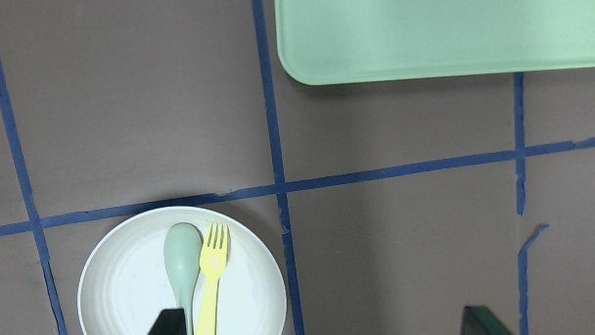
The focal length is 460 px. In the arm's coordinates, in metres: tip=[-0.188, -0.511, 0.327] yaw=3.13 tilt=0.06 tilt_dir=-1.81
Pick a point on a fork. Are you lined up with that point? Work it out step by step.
Fork: pixel (213, 258)
Going straight down, the gripper lands at: (303, 199)
Offset right in the image ≈ -0.094 m
Offset up in the image ≈ -0.058 m
Image right, in the arm's axes = (cos(yaw), sin(yaw)) = (cos(3.13), sin(3.13)) = (-1.000, 0.012)
Image up, in the arm's axes = (-sin(yaw), cos(yaw)) = (-0.012, -1.000)
Move = offset right × image right + offset up × image up = -0.094 × (-1.000, 0.012) + (-0.058) × (-0.012, -1.000) = (0.095, 0.057) m
New position = tip + move = (-0.188, -0.511) + (0.095, 0.057) = (-0.093, -0.454) m
Length of the move = √(0.095² + 0.057²) = 0.111 m
Lined up (within 0.02 m)? 0.111 ≥ 0.02, so no
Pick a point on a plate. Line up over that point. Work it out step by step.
Plate: pixel (123, 291)
Going straight down, the gripper lands at: (303, 199)
Offset right in the image ≈ -0.198 m
Offset up in the image ≈ -0.097 m
Image right, in the arm's axes = (cos(yaw), sin(yaw)) = (cos(3.13), sin(3.13)) = (-1.000, 0.012)
Image up, in the arm's axes = (-sin(yaw), cos(yaw)) = (-0.012, -1.000)
Move = offset right × image right + offset up × image up = -0.198 × (-1.000, 0.012) + (-0.097) × (-0.012, -1.000) = (0.199, 0.095) m
New position = tip + move = (-0.188, -0.511) + (0.199, 0.095) = (0.011, -0.416) m
Length of the move = √(0.199² + 0.095²) = 0.221 m
Already lined up (within 0.02 m)? 0.221 ≥ 0.02, so no
